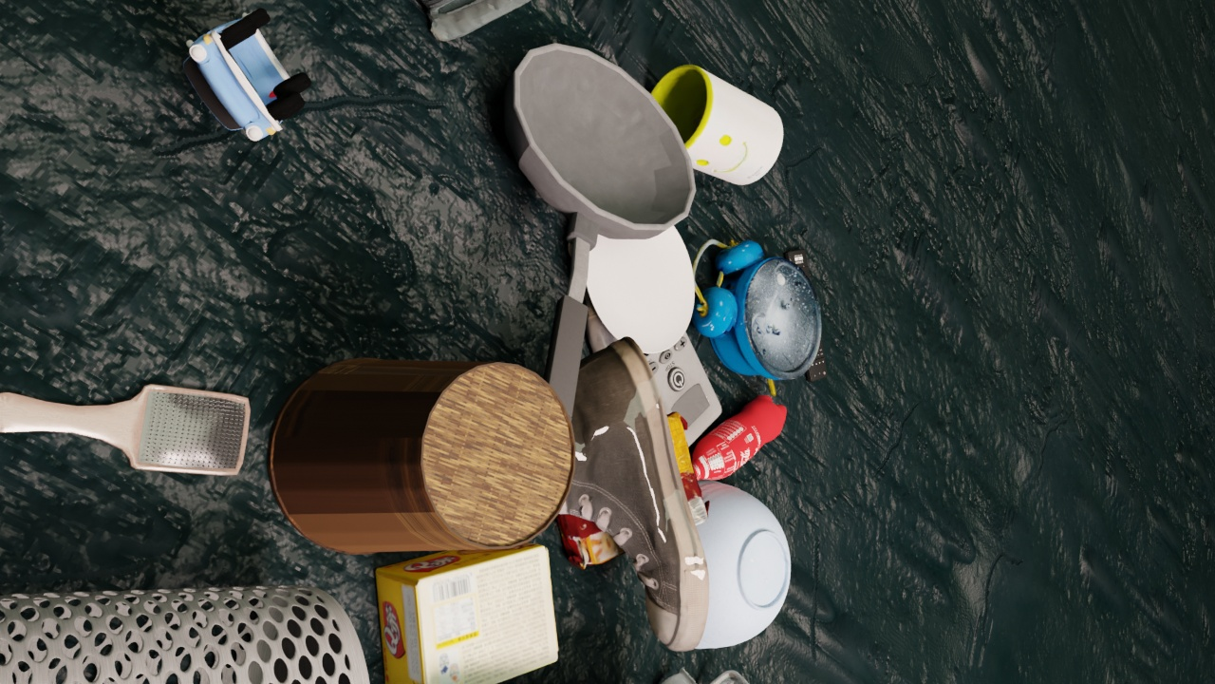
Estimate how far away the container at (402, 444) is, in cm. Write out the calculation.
Opposite edges: (269, 455), (572, 455)
Physical span: about 18.5 cm
Apparent span = 572 - 269 = 303 px
Focal length: about 870 px
Depth = focal length * physical span / apparent span = 870 * 18.5 / 303 = 53.1 cm
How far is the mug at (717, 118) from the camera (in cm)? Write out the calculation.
Opposite edges: (651, 92), (777, 160)
Physical span: about 13.2 cm
Apparent span = sqrt((777 - 651)^2 + (160 - 92)^2) = 143 px
Depth = focal length * physical span / apparent span = 870 * 13.2 / 143 = 80.3 cm
